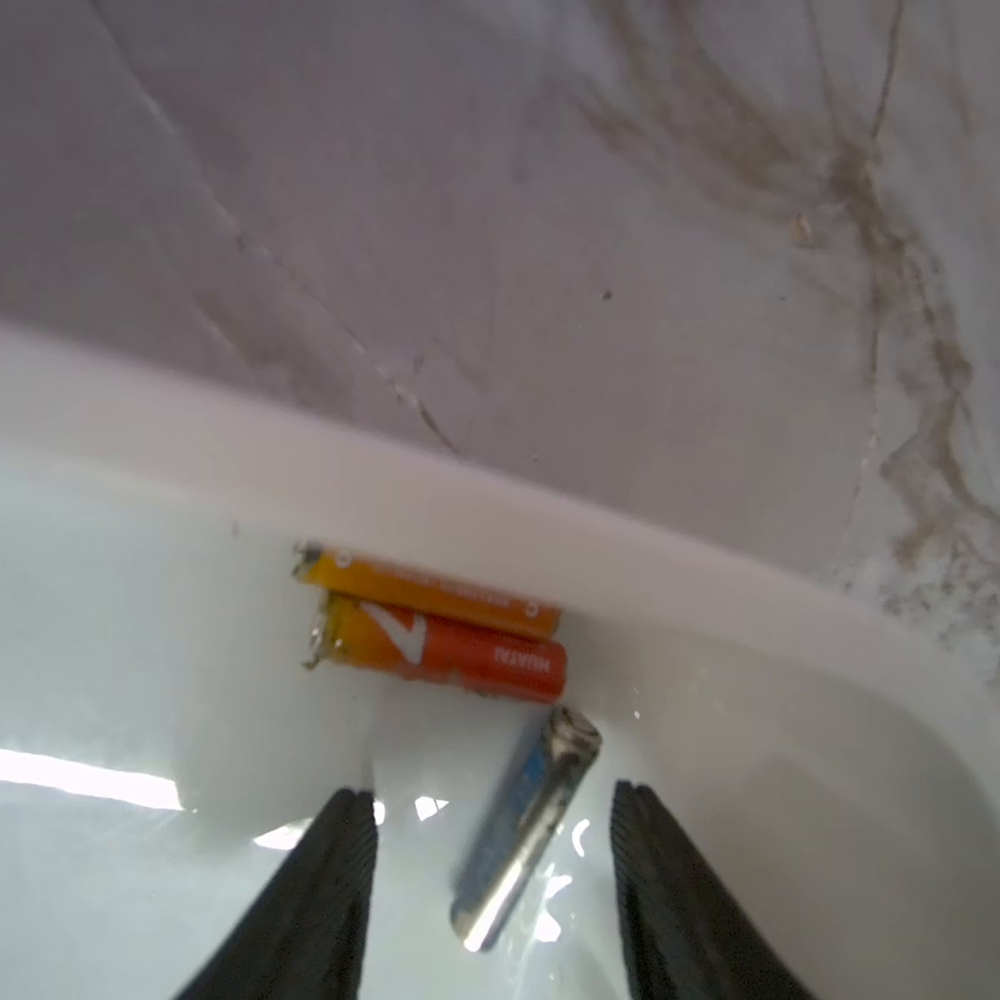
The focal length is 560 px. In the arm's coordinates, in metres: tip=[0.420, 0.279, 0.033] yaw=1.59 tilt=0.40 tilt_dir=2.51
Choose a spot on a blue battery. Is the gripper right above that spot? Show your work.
Blue battery: pixel (527, 830)
Spot straight below the gripper: (485, 775)
Offset right in the picture ≈ 0.008 m
Offset up in the picture ≈ -0.011 m
Picture right, in the arm's axes = (cos(yaw), sin(yaw)) = (cos(1.59), sin(1.59)) = (-0.019, 1.000)
Picture up, in the arm's axes = (-sin(yaw), cos(yaw)) = (-1.000, -0.019)
Move = offset right × picture right + offset up × picture up = 0.008 × (-0.019, 1.000) + (-0.011) × (-1.000, -0.019) = (0.011, 0.008) m
Target = tip + move = (0.420, 0.279) + (0.011, 0.008) = (0.431, 0.287) m
Distance to move = √(0.011² + 0.008²) = 0.014 m
Lined up (within 0.02 m)? 0.014 < 0.02, so yes
